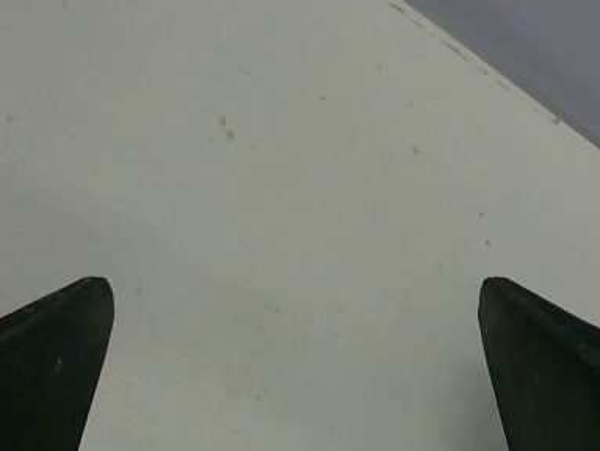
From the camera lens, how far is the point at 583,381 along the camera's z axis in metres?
0.089

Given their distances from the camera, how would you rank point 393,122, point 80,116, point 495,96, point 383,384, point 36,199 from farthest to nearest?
point 495,96
point 393,122
point 383,384
point 80,116
point 36,199

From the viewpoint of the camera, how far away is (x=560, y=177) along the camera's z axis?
2.125 feet

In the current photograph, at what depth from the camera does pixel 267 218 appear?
0.429 meters

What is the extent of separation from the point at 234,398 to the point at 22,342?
280 millimetres

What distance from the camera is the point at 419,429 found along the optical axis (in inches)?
17.56

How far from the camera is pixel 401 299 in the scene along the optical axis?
47.5 cm

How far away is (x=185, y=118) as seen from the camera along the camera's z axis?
417mm

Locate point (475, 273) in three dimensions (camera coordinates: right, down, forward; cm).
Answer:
(15.4, 4.2, 53.0)

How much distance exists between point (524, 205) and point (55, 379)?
54.9 centimetres

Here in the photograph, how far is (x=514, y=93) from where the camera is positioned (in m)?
0.647

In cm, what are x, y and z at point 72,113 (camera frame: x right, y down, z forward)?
(-13.8, -6.8, 37.5)

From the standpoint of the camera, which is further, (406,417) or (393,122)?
(393,122)

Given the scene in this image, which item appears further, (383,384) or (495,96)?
(495,96)

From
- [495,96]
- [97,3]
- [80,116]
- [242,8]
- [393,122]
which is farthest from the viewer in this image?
[495,96]

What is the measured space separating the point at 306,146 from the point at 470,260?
18.3 centimetres

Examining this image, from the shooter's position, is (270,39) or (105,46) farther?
(270,39)

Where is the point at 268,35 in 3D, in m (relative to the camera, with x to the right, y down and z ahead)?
(-0.024, -0.150, 0.481)

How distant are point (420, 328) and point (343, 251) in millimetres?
89

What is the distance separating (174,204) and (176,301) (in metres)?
0.063

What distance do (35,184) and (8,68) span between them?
0.073 m

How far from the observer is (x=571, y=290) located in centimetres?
59.7

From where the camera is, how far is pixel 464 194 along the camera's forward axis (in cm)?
55.4
